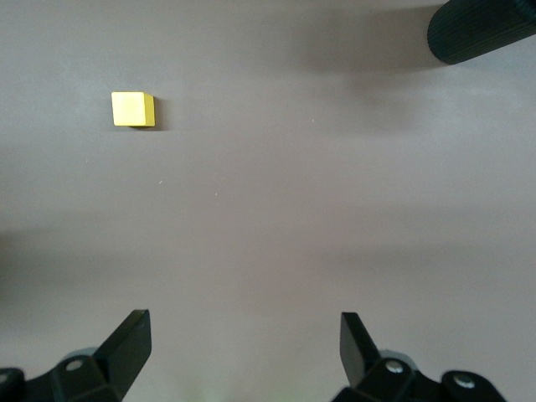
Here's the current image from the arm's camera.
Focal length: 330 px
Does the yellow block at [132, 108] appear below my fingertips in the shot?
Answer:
no
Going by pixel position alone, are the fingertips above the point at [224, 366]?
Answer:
yes
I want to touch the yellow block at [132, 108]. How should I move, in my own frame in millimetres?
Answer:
194 millimetres to the left / 163 millimetres up / 347 millimetres forward
